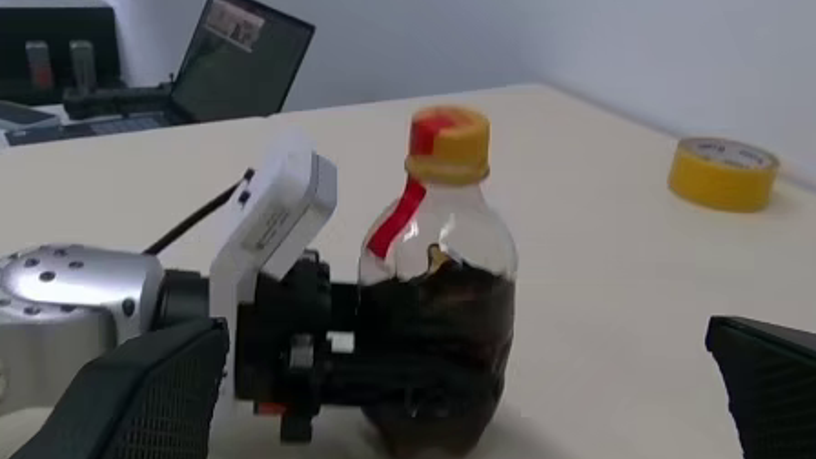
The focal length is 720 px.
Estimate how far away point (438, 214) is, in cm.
27.2
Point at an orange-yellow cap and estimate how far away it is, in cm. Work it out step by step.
Pixel: (450, 135)
Edges: (410, 145), (489, 145)
Span in pixels = 489 - 410 = 79 px
Real span ≈ 2.8 cm
Depth = focal length × real span / span in pixels = 720 × 2.8 / 79 = 25.5 cm
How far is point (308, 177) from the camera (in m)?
0.24
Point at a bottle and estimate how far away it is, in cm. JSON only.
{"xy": [438, 257], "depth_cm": 27.1}
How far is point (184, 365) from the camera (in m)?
0.09
